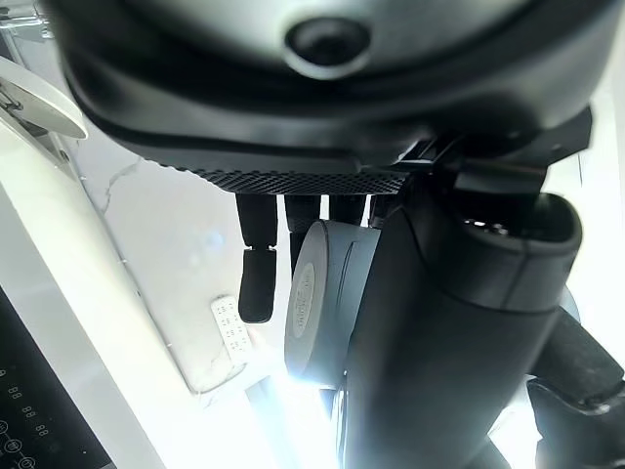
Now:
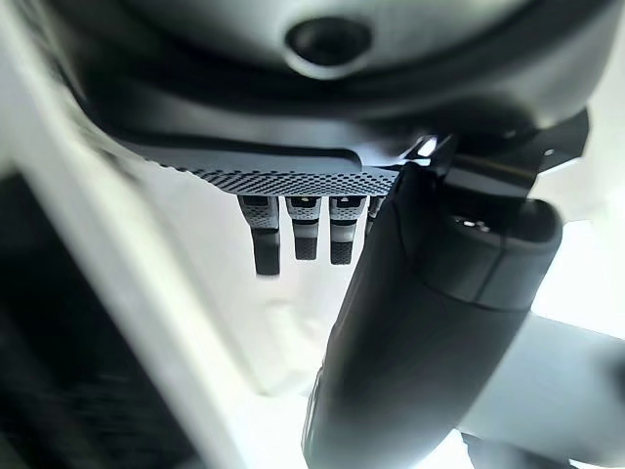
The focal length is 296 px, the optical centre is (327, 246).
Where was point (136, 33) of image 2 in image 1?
on the gripper
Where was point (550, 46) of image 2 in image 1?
on the gripper
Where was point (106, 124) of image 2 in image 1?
on the gripper
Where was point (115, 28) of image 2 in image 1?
on the gripper
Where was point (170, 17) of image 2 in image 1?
on the gripper
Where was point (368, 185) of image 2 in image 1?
on the gripper
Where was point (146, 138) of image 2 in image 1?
on the gripper
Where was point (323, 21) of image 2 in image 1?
on the gripper
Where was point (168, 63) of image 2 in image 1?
on the gripper
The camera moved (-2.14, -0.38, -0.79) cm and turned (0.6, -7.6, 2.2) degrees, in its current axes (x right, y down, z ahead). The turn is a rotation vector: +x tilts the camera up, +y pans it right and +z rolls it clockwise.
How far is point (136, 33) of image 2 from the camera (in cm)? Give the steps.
In image 1: it moves with the camera, so can't triangulate
Estimated depth ~ 4.6 cm
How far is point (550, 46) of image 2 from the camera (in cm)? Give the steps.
In image 1: it moves with the camera, so can't triangulate
Estimated depth ~ 4.6 cm
